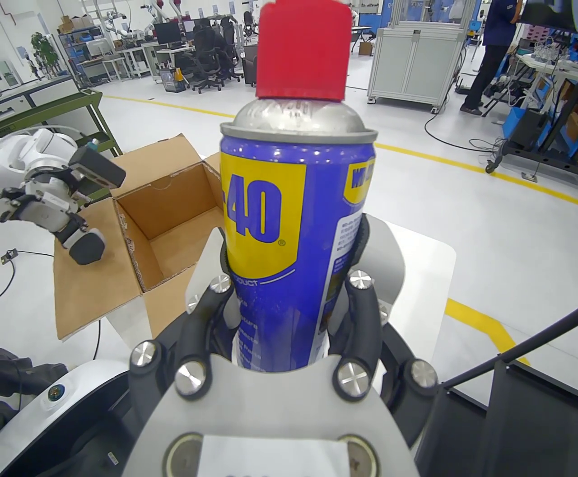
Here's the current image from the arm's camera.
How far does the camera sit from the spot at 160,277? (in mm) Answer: 483 mm from the camera.
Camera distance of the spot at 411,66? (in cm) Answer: 241.5 cm from the camera.
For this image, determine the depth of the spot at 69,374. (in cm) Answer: Close to 59.4 cm.
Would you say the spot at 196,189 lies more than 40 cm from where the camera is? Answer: yes
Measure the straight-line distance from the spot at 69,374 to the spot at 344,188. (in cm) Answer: Best guess: 95.7 cm.
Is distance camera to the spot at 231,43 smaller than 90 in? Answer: no
